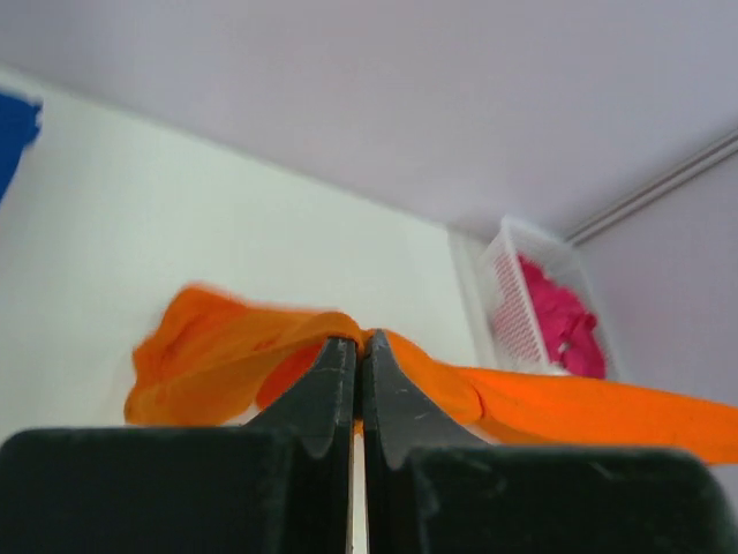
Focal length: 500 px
[request] Depth reading at the spot at (437, 194)? No need to be exact. Reply in plain English.
[reply] The depth is 894 mm.
[request] Tell me the distance from the camera to the spot at (521, 296). No need to be exact. Reply in plain English.
[reply] The spot at (521, 296) sits about 836 mm away.
[request] Give me the depth of the spot at (447, 285). No need to be exact. Reply in plain English.
[reply] The depth is 892 mm.
[request] What's the camera's distance to the spot at (114, 120)? No need to be exact. Reply in plain English.
[reply] 629 mm.
[request] delta depth the spot at (458, 176) vs the spot at (140, 154)? No need to be exact. Reply in plain English.
[reply] About 228 mm further away.
[request] Depth of the spot at (502, 59) from the viewer? No need to be exact. Reply in plain English.
[reply] Somewhere near 663 mm.
